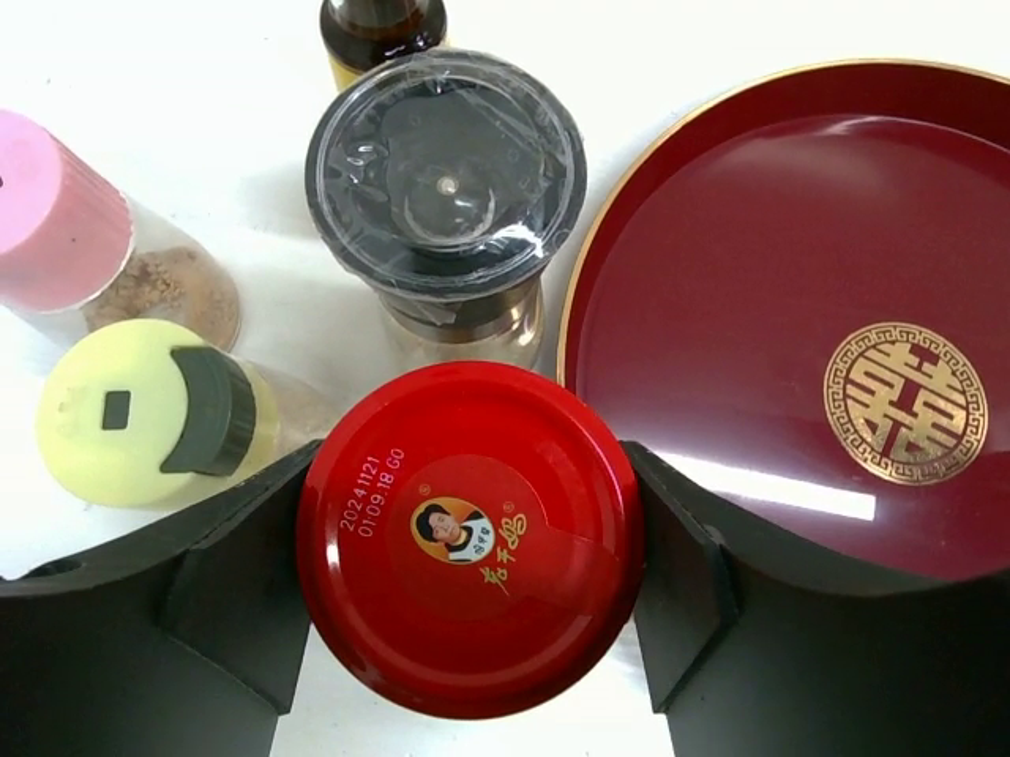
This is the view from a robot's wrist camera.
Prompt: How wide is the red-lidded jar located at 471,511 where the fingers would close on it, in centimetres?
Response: It measures about 4.8 cm.

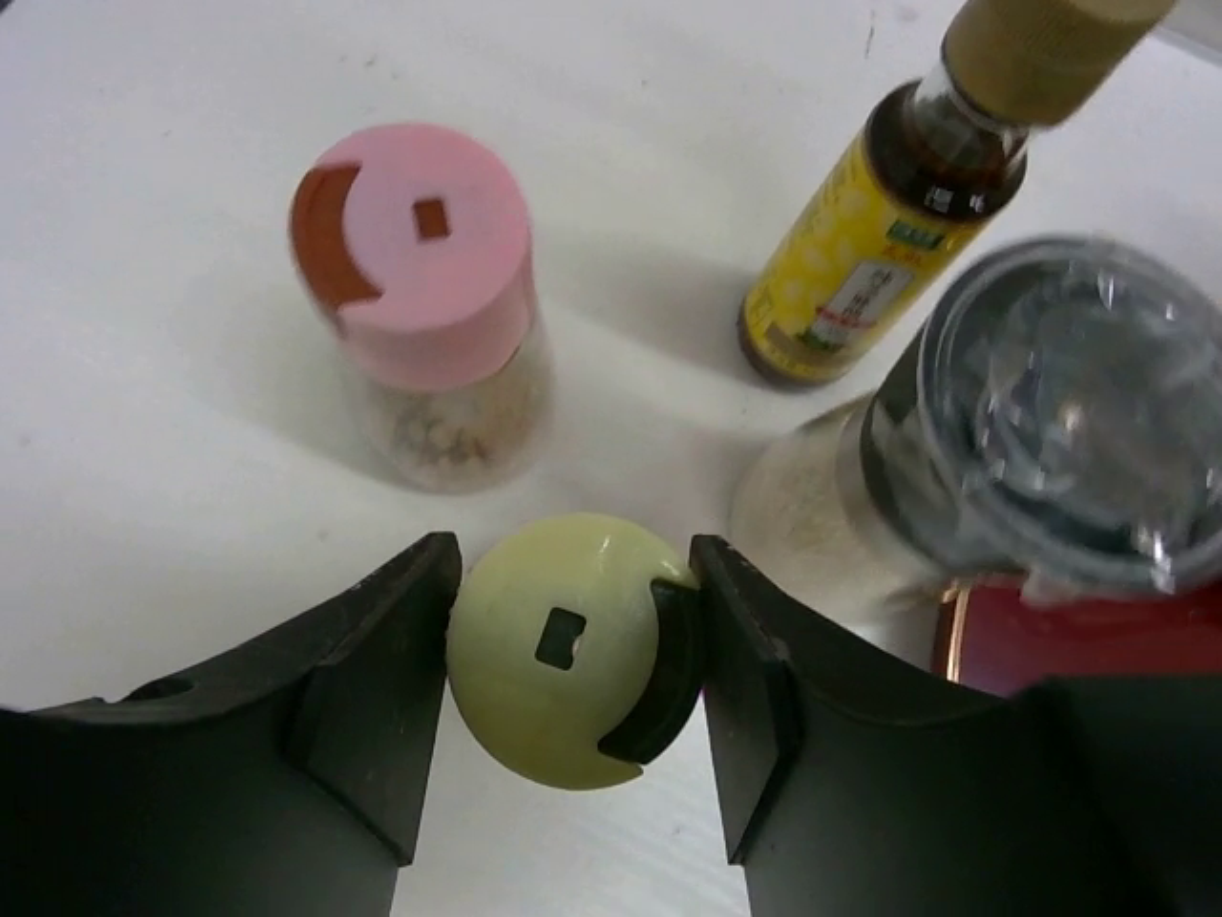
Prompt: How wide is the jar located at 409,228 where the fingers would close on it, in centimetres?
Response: It measures about 4.1 cm.

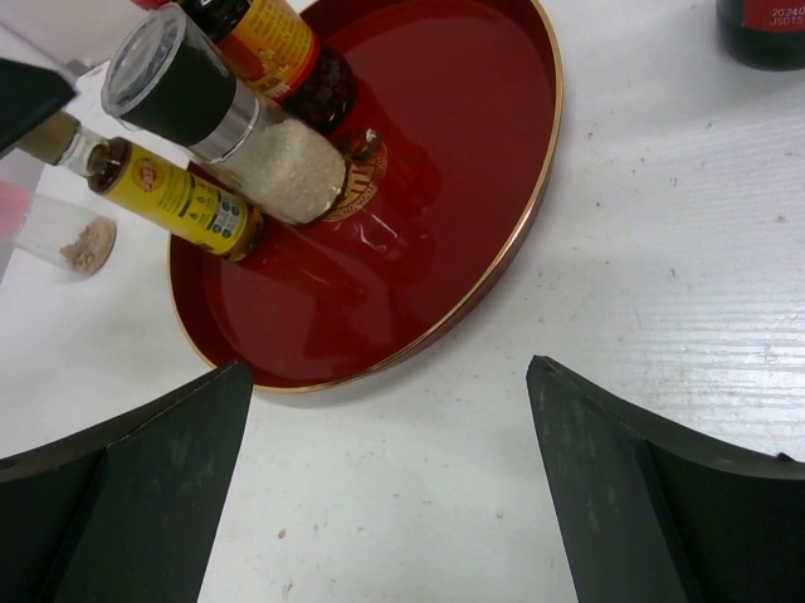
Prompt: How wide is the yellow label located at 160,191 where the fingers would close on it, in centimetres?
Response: It measures about 3.7 cm.

